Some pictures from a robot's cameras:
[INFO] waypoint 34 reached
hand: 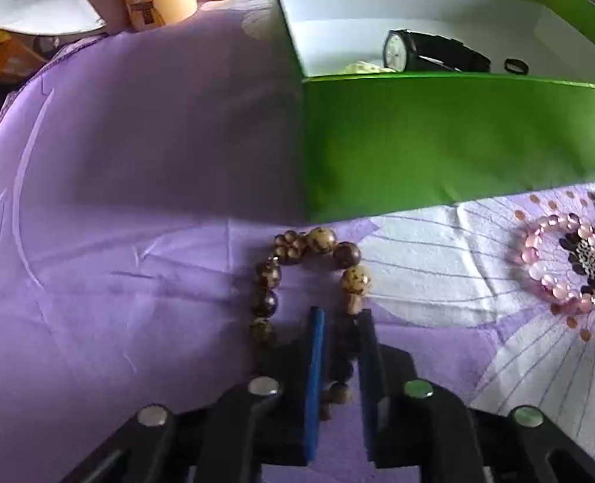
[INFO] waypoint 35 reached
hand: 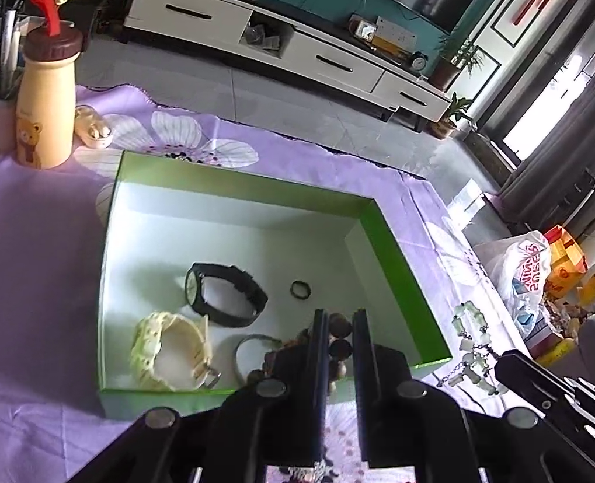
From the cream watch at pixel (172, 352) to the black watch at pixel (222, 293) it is 8 centimetres.
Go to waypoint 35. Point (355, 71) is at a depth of 184 centimetres.
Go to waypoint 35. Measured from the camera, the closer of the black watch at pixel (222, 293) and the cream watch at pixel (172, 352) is the cream watch.
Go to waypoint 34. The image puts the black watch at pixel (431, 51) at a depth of 21 centimetres.
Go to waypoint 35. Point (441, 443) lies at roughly 6 centimetres from the camera.
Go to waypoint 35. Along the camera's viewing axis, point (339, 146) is 168 centimetres out.
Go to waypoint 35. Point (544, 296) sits 124 centimetres from the camera.
